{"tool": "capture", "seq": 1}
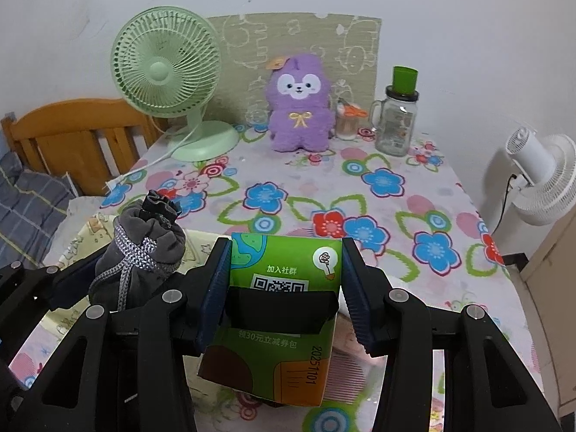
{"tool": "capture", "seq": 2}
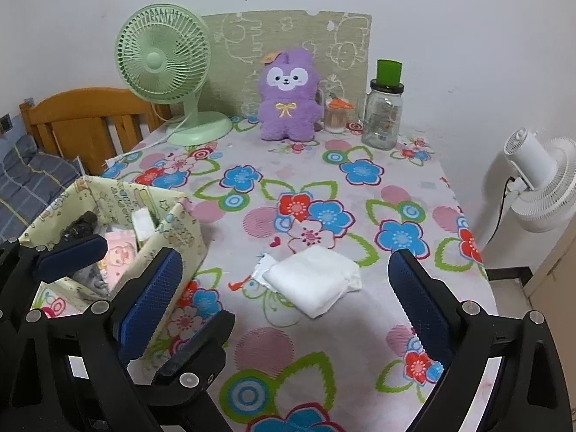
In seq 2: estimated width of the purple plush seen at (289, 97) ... 0.127 m
